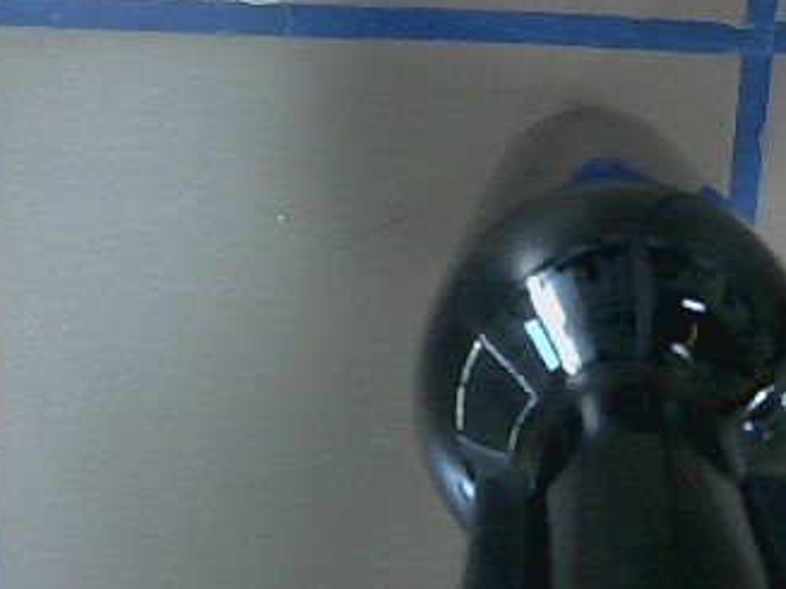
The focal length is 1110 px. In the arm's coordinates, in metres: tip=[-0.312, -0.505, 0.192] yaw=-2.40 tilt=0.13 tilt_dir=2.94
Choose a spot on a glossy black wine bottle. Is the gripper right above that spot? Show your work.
Glossy black wine bottle: pixel (618, 337)
Going straight down, the gripper lands at: (542, 201)
Error right in the image ≈ 0.001 m
Error up in the image ≈ 0.022 m, after correcting for the viewing angle (in raw pixels, the point is below the landing spot)
Image right, in the arm's axes = (cos(yaw), sin(yaw)) = (cos(-2.40), sin(-2.40)) = (-0.737, -0.675)
Image up, in the arm's axes = (-sin(yaw), cos(yaw)) = (0.675, -0.737)
Move = error right · image right + error up · image up = 0.001 · (-0.737, -0.675) + 0.022 · (0.675, -0.737) = (0.014, -0.017) m
Goal = tip + move = (-0.312, -0.505) + (0.014, -0.017) = (-0.298, -0.522) m
Distance to move = √(0.014² + (-0.017)²) = 0.022 m
Lined up (within 0.02 m)? 0.022 ≥ 0.02, so no
